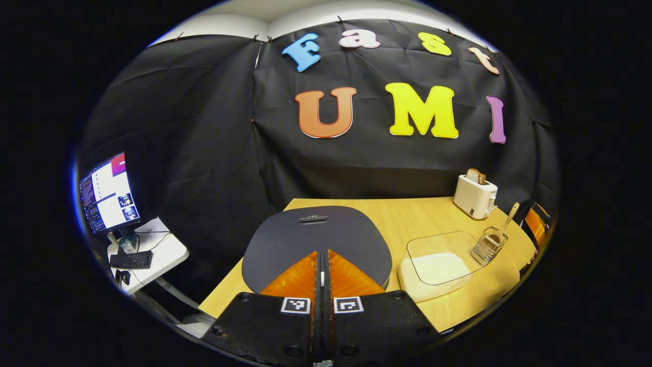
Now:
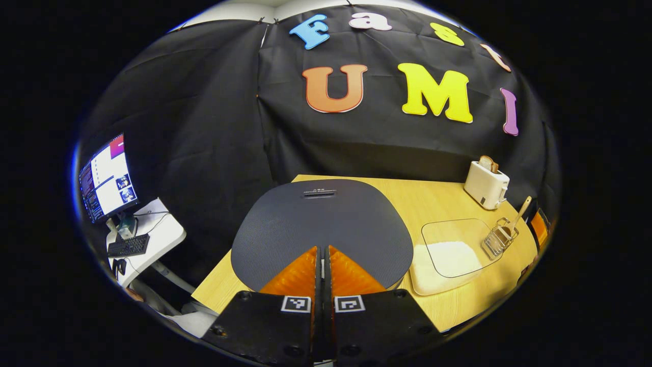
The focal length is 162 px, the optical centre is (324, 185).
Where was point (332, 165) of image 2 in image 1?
[325, 189]
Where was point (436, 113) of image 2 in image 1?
[422, 132]
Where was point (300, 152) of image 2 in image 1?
[294, 177]
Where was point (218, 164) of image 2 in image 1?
[216, 187]
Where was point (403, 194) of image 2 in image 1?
[393, 213]
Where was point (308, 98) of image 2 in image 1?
[301, 123]
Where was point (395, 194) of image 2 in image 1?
[386, 214]
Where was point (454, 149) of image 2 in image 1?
[440, 166]
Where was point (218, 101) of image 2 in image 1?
[215, 125]
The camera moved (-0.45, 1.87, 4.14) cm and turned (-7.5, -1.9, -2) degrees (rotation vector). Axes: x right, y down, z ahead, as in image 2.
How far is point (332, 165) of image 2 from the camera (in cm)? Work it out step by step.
Same point in image 1: (325, 189)
Lens distortion: small
Without the rotation = (325, 189) rotated by (7.5, 1.9, 2) degrees = (331, 168)
Shift in y = 168 − 165 = 3 px, too small to triangulate
Depth by eye ≈ 77.4 cm
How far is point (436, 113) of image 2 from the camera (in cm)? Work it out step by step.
Same point in image 1: (422, 132)
Lens distortion: too large to triangulate
Depth by eye ≈ 48.2 cm
